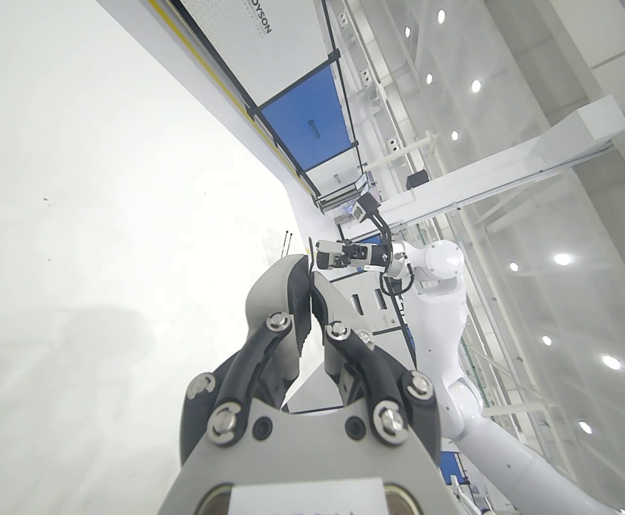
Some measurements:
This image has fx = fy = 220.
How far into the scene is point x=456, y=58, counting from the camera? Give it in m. 2.97m.
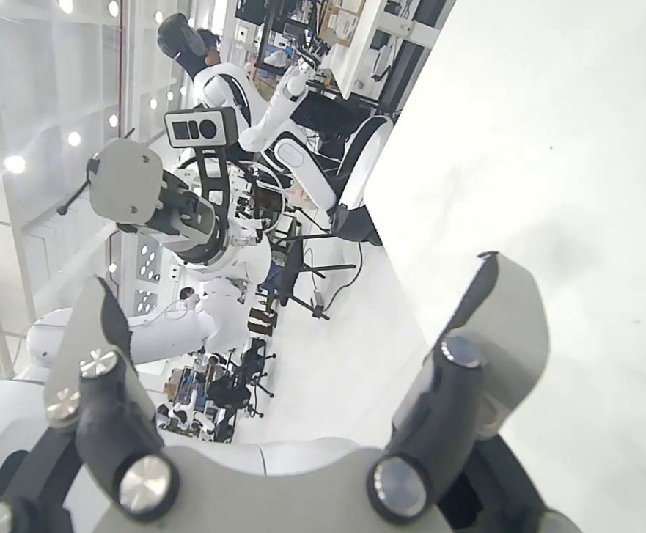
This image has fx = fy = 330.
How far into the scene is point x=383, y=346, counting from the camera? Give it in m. 1.75m.
